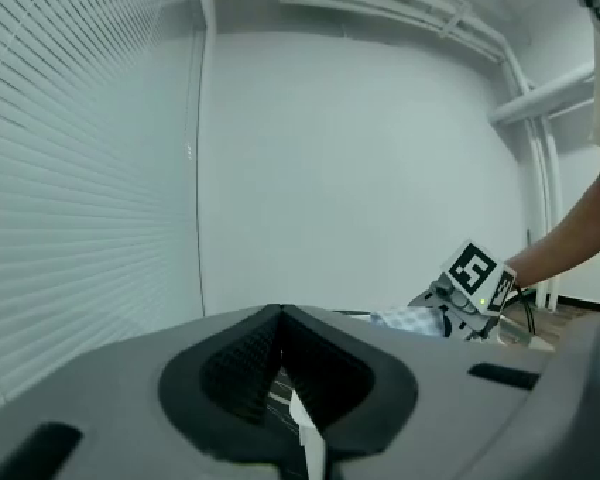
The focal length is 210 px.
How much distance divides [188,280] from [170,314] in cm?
23.3

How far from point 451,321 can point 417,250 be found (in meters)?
1.393

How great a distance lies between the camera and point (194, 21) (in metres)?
0.677

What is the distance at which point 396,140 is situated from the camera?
141.0 centimetres

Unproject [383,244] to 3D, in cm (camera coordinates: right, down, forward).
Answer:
(57.6, 4.4, 145.5)

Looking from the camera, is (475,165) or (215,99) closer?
(215,99)

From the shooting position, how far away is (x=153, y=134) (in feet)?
1.687

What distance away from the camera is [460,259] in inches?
10.91

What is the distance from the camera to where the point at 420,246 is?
1.514m

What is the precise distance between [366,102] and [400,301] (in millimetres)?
1489

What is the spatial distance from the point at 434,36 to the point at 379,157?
170.3 centimetres

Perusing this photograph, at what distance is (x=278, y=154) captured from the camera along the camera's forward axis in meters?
1.273

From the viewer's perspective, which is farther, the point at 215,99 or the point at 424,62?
the point at 424,62

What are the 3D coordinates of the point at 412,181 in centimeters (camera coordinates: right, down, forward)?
(84.6, -40.9, 145.9)

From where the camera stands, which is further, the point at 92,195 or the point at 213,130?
the point at 213,130

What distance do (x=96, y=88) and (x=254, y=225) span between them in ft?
3.513

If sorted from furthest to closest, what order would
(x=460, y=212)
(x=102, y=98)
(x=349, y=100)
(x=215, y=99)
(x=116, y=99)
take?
(x=460, y=212)
(x=349, y=100)
(x=215, y=99)
(x=116, y=99)
(x=102, y=98)

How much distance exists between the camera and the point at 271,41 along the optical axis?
1.178 meters

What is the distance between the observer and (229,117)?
1.190m

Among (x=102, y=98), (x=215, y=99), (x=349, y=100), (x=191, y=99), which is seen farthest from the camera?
(x=349, y=100)

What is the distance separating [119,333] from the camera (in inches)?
14.55

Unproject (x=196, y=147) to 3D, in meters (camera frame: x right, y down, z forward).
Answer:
(-0.524, -0.461, 0.936)

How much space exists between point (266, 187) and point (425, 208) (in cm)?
118.8
